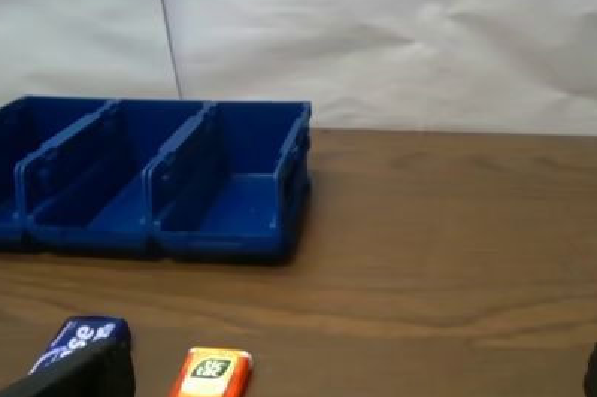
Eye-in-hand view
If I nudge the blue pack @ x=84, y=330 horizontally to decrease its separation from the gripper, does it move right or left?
Right

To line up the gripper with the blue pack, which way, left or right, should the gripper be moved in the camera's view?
Left

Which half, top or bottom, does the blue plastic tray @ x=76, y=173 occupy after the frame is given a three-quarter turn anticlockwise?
Top

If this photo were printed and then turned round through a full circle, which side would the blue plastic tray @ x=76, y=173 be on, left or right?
Left

